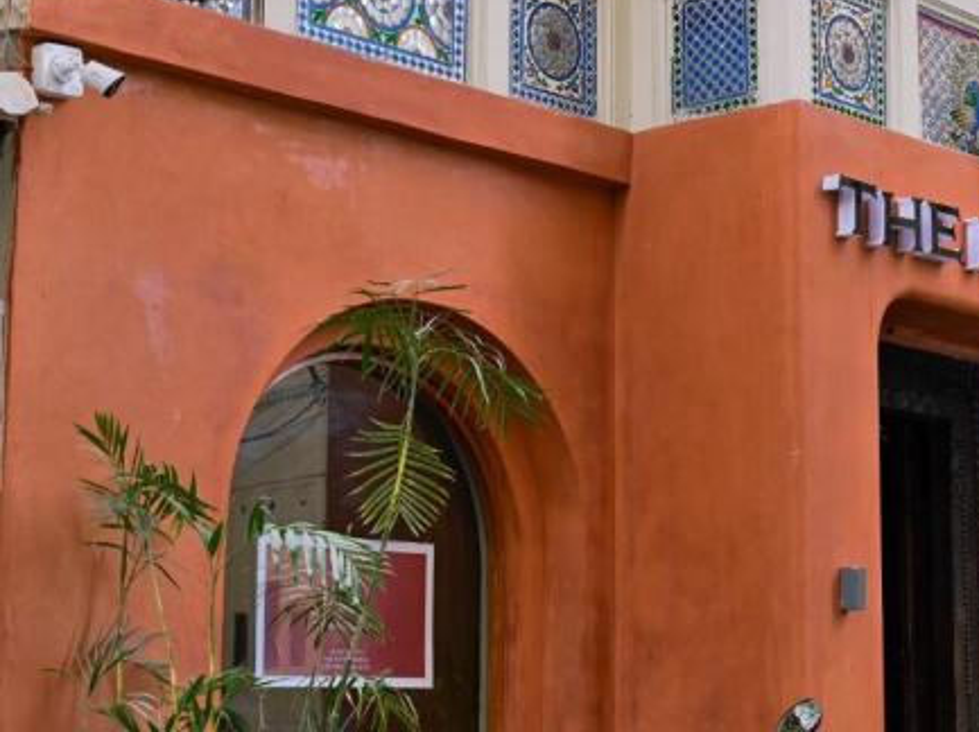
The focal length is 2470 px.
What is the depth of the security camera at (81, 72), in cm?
738.3
